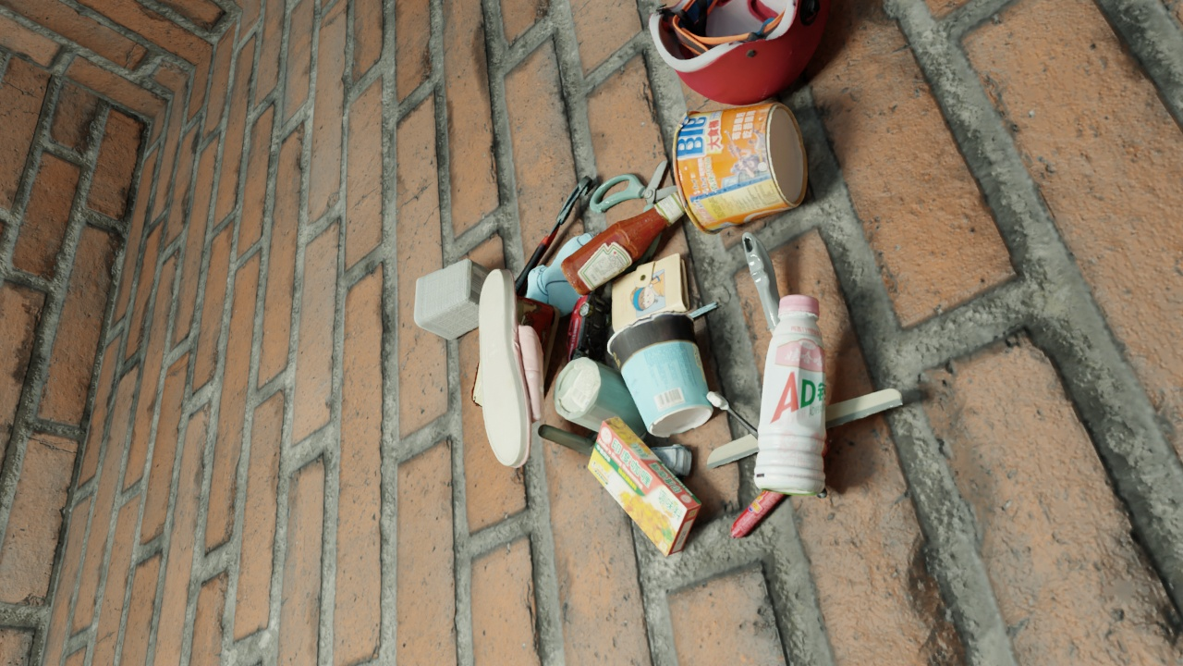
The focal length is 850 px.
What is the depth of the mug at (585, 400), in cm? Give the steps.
Edge pixels: (554, 392), (646, 430)
True size across the view ≈ 12.4 cm
Size in the image = √((646 − 554)² + (430 − 392)²) = 100 px
Distance from the camera = focal length × true size ÷ size in the image = 850 × 12.4 ÷ 100 = 105.4 cm
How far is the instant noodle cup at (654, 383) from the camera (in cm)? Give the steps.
Edge pixels: (646, 318), (684, 432)
True size across the view ≈ 14.2 cm
Size in the image = √((684 − 646)² + (432 − 318)²) = 120 px
Distance from the camera = focal length × true size ÷ size in the image = 850 × 14.2 ÷ 120 = 100.6 cm
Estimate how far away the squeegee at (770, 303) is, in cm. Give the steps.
Edge pixels: (745, 232), (745, 458)
True size across the view ≈ 24.9 cm
Size in the image = 458 − 232 = 226 px
Distance from the camera = focal length × true size ÷ size in the image = 850 × 24.9 ÷ 226 = 93.7 cm
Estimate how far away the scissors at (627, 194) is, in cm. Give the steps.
Edge pixels: (667, 160), (639, 262)
True size across the view ≈ 14.9 cm
Size in the image = √((667 − 639)² + (262 − 160)²) = 106 px
Distance from the camera = focal length × true size ÷ size in the image = 850 × 14.9 ÷ 106 = 119.5 cm
